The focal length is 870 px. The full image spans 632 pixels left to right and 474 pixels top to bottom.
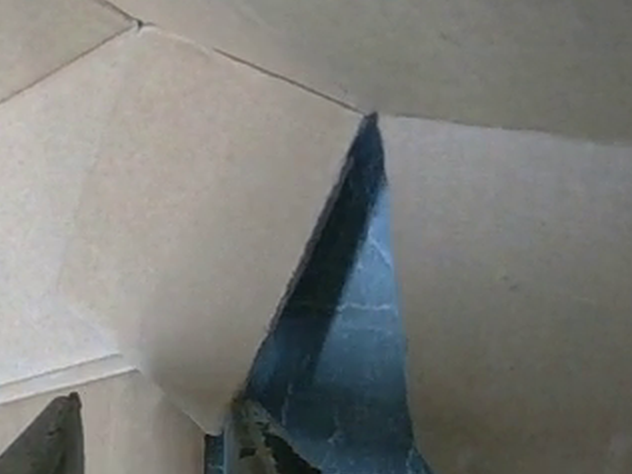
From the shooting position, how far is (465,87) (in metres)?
0.121

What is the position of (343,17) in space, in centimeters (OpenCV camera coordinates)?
(0.3, -2.8, 11.5)

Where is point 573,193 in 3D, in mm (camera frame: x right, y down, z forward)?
(34, -6, 126)

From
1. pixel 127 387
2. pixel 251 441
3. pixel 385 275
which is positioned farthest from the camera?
pixel 127 387

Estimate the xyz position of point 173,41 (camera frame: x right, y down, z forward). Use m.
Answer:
(-0.026, -0.035, 0.156)

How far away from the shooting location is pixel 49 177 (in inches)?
6.91

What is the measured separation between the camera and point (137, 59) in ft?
0.529

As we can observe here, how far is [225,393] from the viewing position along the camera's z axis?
152 millimetres

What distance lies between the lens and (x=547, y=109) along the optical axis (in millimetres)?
120

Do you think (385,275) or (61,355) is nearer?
(385,275)

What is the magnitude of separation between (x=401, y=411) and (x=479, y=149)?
4.2 cm

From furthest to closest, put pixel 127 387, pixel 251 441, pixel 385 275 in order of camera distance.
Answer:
1. pixel 127 387
2. pixel 385 275
3. pixel 251 441

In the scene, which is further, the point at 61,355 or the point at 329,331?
the point at 61,355

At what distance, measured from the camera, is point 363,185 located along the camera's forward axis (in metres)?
0.146

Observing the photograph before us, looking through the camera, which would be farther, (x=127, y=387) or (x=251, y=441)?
(x=127, y=387)

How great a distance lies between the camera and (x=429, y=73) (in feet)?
0.394

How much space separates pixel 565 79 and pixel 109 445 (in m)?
0.108

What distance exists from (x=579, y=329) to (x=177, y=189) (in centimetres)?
7.1

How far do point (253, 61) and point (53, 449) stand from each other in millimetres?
73

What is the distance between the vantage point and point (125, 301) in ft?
0.532

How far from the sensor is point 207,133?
0.503 ft

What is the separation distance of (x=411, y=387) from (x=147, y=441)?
0.055 meters
